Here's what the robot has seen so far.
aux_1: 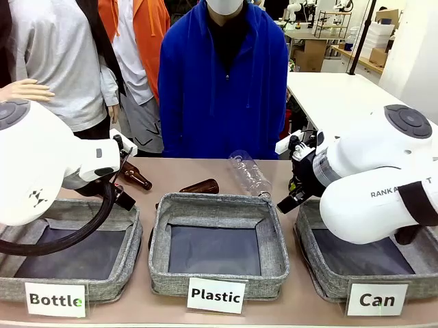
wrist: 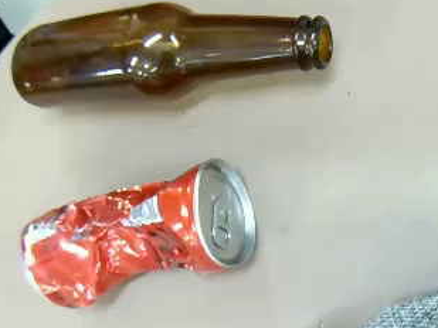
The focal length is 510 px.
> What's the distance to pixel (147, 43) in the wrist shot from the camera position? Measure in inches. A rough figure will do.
10 inches
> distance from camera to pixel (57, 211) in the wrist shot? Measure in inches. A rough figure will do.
11 inches
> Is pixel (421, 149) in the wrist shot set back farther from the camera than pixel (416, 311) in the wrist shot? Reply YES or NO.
YES
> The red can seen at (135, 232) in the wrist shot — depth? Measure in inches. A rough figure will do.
10 inches
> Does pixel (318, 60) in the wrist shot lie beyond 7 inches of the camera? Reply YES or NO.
YES
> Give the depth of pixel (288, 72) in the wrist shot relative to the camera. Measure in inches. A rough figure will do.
11 inches
